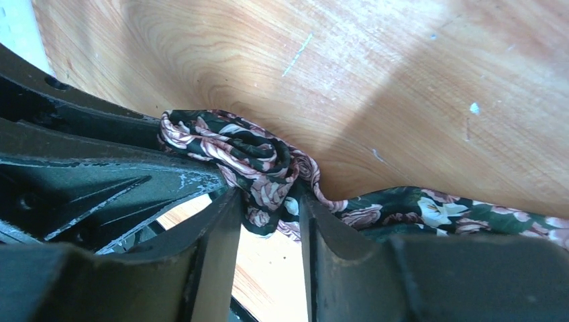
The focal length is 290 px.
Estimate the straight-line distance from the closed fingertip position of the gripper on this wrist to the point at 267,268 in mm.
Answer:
85

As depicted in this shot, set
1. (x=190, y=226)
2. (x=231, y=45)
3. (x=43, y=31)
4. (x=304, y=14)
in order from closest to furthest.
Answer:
1. (x=190, y=226)
2. (x=304, y=14)
3. (x=231, y=45)
4. (x=43, y=31)

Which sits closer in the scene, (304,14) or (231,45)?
(304,14)

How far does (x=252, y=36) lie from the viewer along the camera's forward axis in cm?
13.2

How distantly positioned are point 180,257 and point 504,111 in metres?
0.11

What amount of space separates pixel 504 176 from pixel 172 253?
0.11 m

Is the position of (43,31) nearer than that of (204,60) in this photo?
No

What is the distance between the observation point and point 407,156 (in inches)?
4.66

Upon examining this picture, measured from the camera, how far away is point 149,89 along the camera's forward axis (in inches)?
7.47

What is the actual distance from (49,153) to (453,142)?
0.486ft

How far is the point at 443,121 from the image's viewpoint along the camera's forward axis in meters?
0.11

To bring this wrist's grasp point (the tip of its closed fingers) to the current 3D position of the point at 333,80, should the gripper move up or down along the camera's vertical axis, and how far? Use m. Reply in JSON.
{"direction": "up", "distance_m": 0.051}

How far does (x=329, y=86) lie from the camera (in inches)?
4.85

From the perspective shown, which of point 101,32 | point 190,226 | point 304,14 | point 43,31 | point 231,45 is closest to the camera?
point 190,226

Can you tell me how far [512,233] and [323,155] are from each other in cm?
7.9

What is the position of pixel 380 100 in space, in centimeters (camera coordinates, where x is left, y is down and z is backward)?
(-3.9, -2.3, -11.5)

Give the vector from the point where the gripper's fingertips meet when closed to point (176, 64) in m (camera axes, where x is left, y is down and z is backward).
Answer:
(0.055, -0.073, -0.018)

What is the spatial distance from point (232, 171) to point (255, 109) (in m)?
0.04

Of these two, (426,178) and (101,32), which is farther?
(101,32)

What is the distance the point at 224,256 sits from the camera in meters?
0.11

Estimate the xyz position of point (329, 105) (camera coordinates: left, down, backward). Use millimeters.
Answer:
(-21, -24, -127)

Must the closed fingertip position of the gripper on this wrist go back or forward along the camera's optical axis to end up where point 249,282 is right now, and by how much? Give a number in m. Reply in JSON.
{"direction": "forward", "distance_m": 0.081}

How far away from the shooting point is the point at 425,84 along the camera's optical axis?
0.10 meters

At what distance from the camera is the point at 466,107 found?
10.0 centimetres

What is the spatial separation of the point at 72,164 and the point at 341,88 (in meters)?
0.11

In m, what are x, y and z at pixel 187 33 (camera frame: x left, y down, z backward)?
(0.050, -0.067, -0.152)

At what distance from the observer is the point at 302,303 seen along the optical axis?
20.4 centimetres
